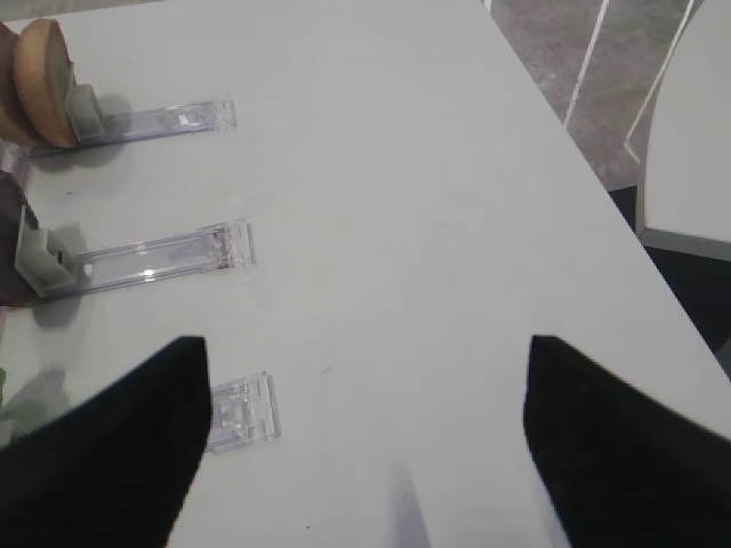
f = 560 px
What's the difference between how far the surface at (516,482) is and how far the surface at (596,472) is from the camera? 19 cm
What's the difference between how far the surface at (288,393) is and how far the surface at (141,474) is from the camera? 21 cm
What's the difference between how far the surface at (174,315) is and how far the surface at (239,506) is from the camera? 6 cm
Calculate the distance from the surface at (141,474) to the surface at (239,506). 20 cm
